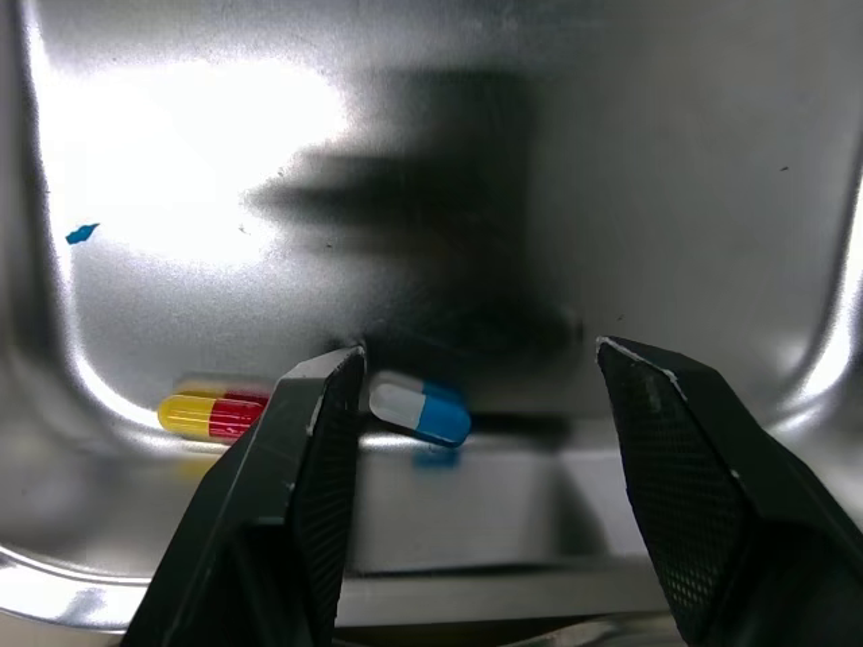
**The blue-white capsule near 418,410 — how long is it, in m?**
approx. 0.021 m

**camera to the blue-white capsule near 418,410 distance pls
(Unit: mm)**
approx. 103 mm

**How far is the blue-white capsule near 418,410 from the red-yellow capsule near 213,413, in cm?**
approx. 3.9 cm

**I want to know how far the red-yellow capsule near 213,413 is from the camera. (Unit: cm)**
approx. 9.9 cm

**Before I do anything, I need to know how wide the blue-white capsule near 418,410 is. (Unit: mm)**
approx. 10 mm

